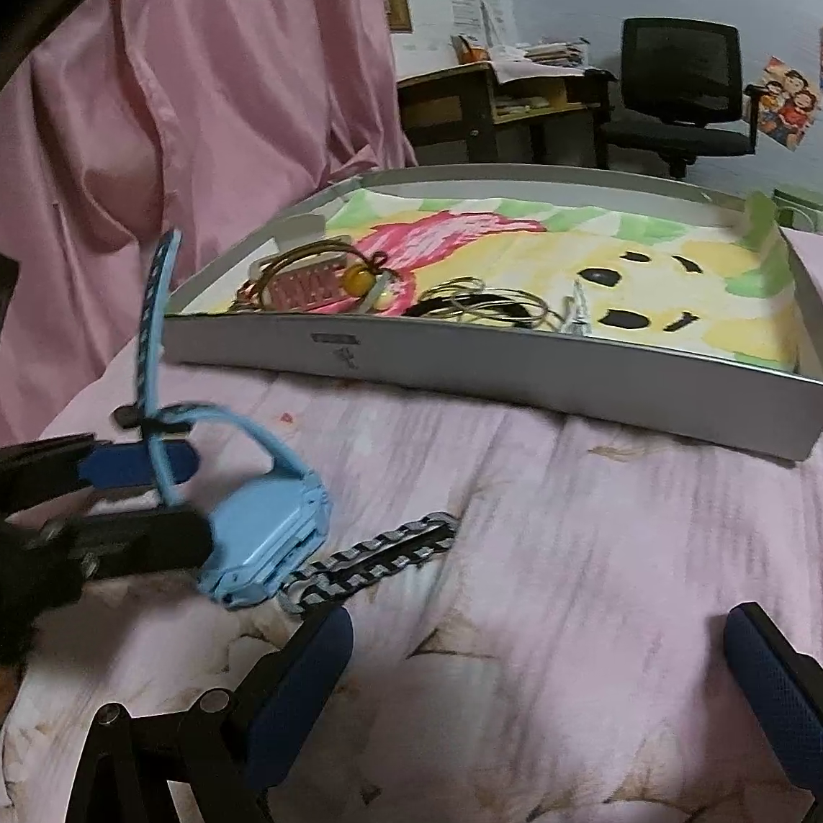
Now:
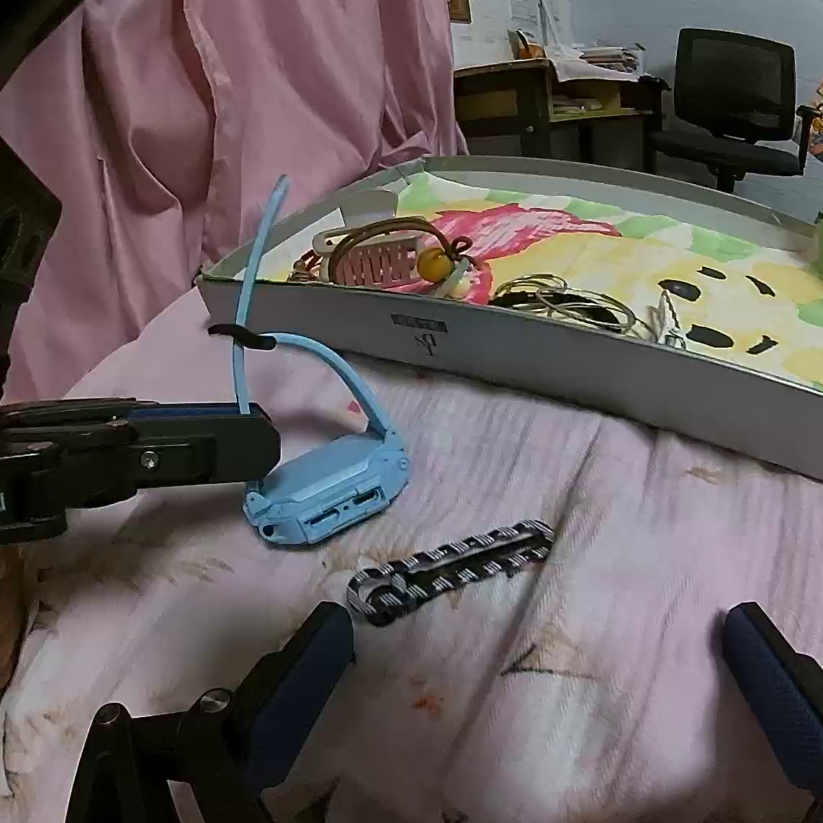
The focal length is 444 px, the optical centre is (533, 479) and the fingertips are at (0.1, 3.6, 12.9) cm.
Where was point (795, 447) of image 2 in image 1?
[710, 418]
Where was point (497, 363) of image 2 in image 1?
[408, 369]
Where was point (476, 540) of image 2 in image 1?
[387, 537]
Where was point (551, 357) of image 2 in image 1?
[458, 358]
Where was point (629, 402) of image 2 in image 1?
[535, 392]
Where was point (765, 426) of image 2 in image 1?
[677, 401]
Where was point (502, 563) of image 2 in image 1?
[410, 556]
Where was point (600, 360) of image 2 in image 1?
[505, 355]
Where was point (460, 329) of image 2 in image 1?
[372, 341]
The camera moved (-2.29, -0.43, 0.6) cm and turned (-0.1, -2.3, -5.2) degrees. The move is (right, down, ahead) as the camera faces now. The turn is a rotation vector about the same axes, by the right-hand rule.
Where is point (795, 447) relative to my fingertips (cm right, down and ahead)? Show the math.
In image 1: (710, 418)
Lens distortion: too large to triangulate
Estimated depth ≈ 12.7 cm
Right of the camera ≈ 8.6 cm
Down from the camera ≈ -1.1 cm
Offset = (right, down, depth) - fingertips = (8.6, -1.1, 12.7) - (0.1, 3.6, 12.9) = (8.5, -4.7, -0.2) cm
Between the fingers? no
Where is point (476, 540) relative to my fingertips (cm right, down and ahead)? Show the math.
In image 1: (387, 537)
Lens distortion: too large to triangulate
Estimated depth ≈ 11.9 cm
Right of the camera = (x - centre x) * depth / focal length = (476 - 533) * 11.9 / 444 = -1.5 cm
Down from the camera = (y - centre y) * depth / focal length = (540 - 479) * 11.9 / 444 = 1.6 cm
Offset = (right, down, depth) - fingertips = (-1.5, 1.6, 11.9) - (0.1, 3.6, 12.9) = (-1.6, -2.0, -1.0) cm
Between the fingers? no
